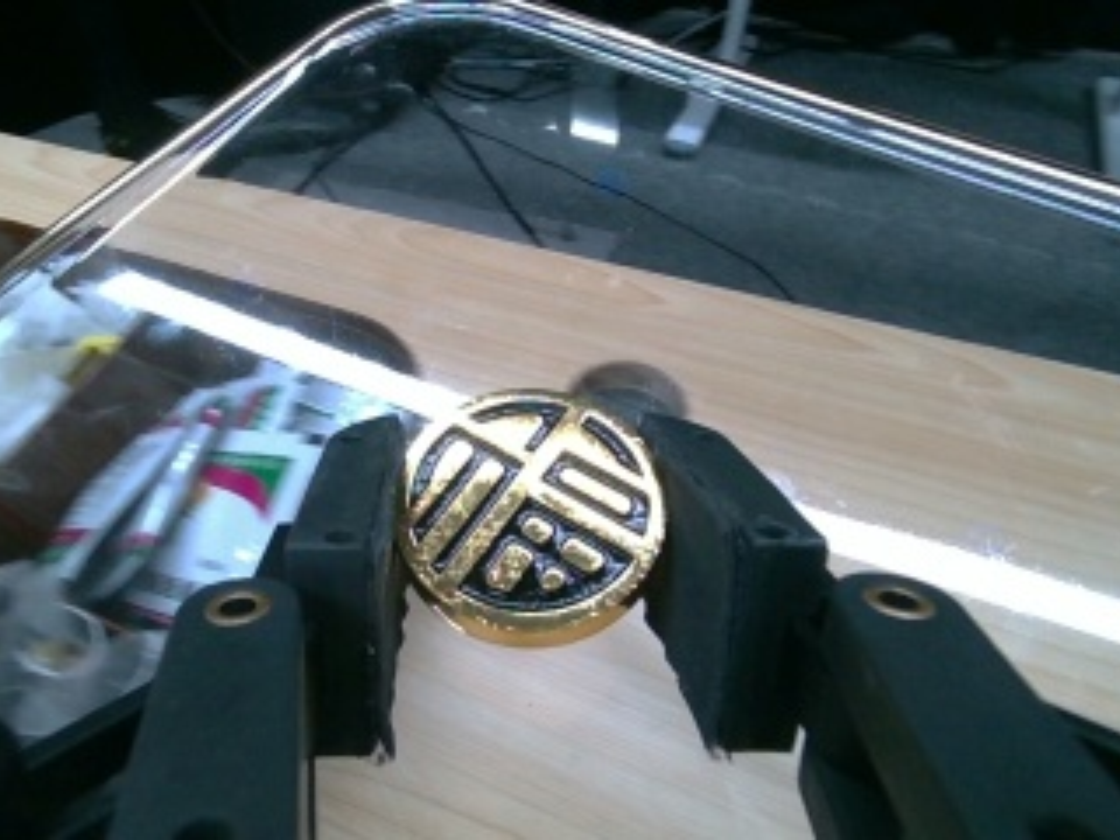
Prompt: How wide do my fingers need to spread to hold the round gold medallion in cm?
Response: 2.9

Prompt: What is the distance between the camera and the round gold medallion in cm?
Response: 8.6

